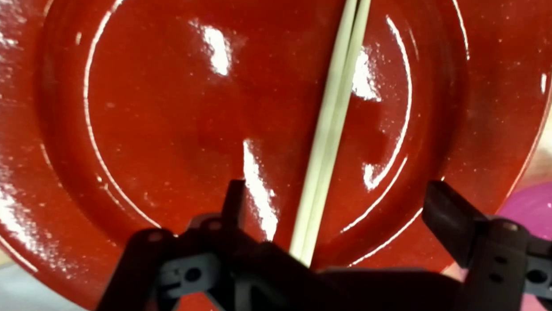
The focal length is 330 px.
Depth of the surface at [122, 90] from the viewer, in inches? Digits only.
5.5
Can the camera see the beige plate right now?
no
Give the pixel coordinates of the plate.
[168, 107]
